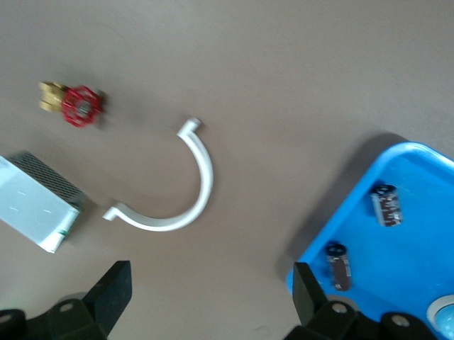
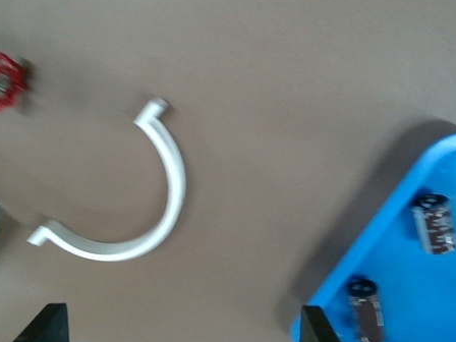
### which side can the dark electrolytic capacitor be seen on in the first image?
Right

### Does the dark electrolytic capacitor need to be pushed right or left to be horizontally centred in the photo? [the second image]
Left

